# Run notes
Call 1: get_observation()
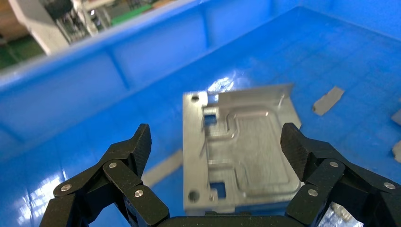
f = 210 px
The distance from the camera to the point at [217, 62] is 35.8 centimeters.
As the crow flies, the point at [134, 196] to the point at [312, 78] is 30.1 centimeters.
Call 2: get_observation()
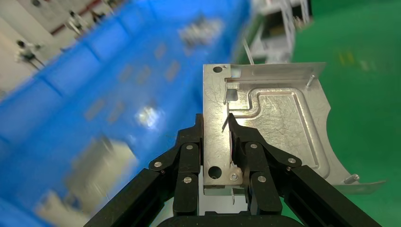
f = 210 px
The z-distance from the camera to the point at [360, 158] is 39.8 centimeters.
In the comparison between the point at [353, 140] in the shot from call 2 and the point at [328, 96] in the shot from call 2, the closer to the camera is the point at [353, 140] in the shot from call 2.
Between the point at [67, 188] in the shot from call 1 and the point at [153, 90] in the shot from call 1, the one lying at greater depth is the point at [153, 90] in the shot from call 1.
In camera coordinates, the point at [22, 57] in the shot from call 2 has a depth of 298.0 centimeters.
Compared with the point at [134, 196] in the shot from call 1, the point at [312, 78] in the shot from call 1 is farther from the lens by 21.4 centimeters.
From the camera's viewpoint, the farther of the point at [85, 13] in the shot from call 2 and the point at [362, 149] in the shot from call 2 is the point at [85, 13] in the shot from call 2.
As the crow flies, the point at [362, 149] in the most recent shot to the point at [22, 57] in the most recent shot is 400.9 centimeters.
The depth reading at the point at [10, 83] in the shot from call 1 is 24.2 centimeters.
